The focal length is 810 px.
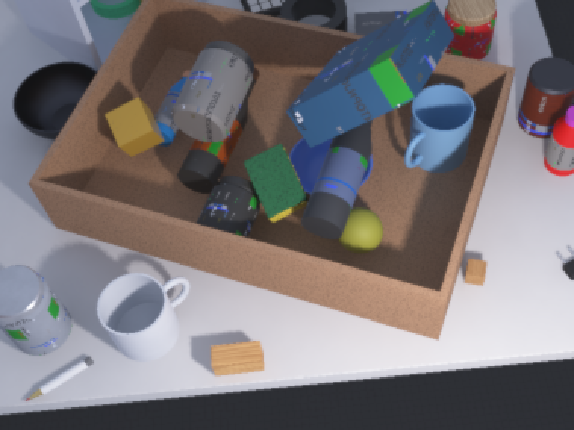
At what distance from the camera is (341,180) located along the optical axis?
110.6 centimetres

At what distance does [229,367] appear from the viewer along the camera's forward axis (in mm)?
1065

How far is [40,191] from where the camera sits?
1150mm

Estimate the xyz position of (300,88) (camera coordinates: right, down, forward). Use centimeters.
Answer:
(2.3, -21.0, 134.9)

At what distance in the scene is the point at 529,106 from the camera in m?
1.22

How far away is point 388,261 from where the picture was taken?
1.16 metres

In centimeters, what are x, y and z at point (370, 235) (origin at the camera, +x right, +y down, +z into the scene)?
(11.6, 2.9, 112.1)

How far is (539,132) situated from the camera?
1.24m

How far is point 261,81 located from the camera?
1.36 metres

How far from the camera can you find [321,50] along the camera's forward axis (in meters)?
1.29

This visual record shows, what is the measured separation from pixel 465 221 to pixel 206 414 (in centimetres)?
98.3

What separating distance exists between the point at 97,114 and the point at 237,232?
1.018 ft

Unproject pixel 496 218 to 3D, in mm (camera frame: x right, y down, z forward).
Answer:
(309, 6, 1186)

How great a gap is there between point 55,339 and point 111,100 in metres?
0.40

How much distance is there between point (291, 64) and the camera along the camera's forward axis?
1341mm
